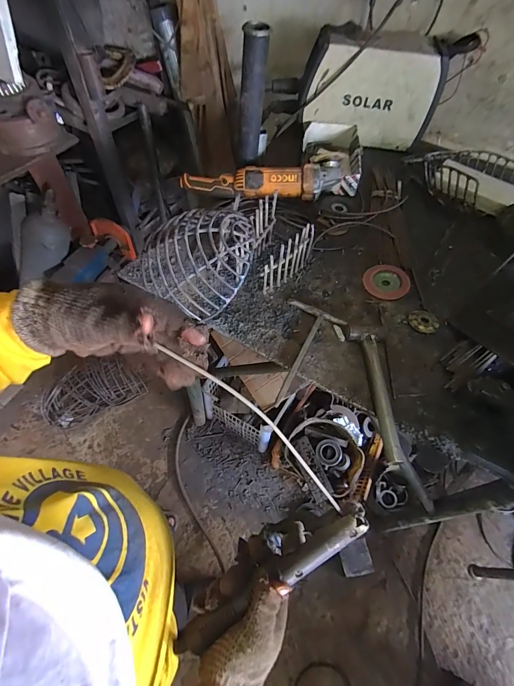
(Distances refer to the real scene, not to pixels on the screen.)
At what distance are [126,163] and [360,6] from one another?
0.99 metres

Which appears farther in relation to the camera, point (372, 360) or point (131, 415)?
point (131, 415)

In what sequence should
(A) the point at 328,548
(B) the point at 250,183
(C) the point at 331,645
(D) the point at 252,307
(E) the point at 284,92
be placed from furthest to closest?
(C) the point at 331,645, (E) the point at 284,92, (B) the point at 250,183, (D) the point at 252,307, (A) the point at 328,548

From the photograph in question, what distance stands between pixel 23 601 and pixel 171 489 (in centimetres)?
112.6

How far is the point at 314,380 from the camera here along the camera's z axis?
56.1cm

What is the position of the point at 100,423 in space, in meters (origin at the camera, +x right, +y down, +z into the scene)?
(-0.640, 0.329, 1.357)

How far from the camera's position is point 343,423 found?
1.27m

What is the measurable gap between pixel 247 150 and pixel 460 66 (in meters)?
0.59

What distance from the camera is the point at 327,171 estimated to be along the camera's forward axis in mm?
733

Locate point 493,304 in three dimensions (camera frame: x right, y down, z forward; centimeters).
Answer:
(42.1, -6.8, 58.9)

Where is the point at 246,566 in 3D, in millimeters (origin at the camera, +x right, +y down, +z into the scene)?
(-12, 253, 375)

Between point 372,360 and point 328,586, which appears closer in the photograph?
point 372,360

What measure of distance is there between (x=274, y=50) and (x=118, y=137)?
0.62 m

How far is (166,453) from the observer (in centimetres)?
132.5

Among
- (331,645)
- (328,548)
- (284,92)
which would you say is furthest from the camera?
(331,645)

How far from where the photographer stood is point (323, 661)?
1.03 meters

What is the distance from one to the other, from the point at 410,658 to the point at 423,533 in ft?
1.18

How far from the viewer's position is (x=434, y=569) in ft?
3.81

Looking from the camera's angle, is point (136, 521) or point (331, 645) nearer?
point (136, 521)

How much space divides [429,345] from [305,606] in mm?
1025

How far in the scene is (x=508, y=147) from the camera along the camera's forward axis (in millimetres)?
942

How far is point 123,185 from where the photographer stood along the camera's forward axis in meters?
1.29

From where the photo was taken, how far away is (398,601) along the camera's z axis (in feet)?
3.58
